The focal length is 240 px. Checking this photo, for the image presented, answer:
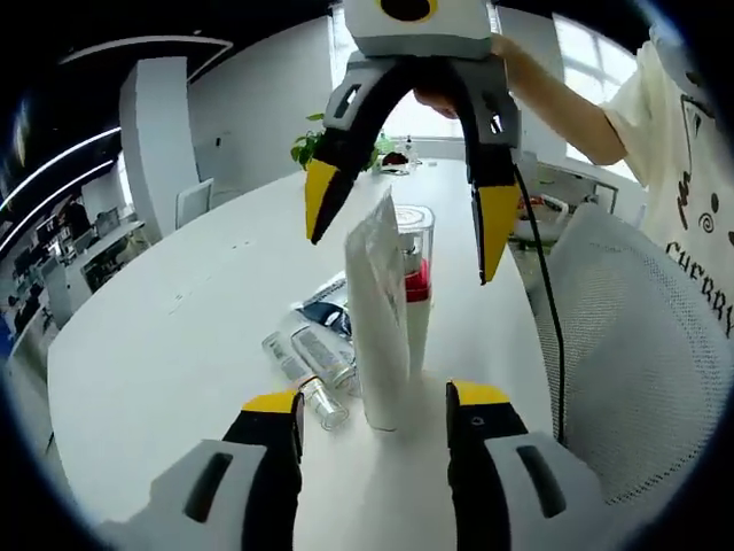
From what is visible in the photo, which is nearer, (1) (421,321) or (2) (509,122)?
(2) (509,122)

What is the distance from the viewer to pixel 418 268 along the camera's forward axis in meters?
0.140

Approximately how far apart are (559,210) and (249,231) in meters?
1.999

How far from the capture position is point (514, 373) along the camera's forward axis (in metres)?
0.208

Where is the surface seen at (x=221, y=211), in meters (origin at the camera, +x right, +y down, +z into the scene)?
(-0.663, -0.275, 0.893)

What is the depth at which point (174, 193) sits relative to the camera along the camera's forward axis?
1.917 meters

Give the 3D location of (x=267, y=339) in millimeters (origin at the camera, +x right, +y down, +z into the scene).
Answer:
(-114, 71, 240)

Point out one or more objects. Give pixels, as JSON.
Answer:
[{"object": "bare forearm", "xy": [556, 90]}]

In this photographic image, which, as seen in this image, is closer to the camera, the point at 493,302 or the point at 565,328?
the point at 565,328

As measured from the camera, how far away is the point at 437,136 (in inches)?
80.81

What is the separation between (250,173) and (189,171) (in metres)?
0.828

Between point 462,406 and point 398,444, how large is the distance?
0.126 meters

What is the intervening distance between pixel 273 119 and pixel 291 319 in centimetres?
286.7

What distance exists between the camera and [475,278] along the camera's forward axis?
35.5 centimetres

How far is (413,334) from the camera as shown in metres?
0.159

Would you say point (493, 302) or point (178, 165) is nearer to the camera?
point (493, 302)

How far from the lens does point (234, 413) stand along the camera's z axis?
187 millimetres

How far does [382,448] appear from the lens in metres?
0.164
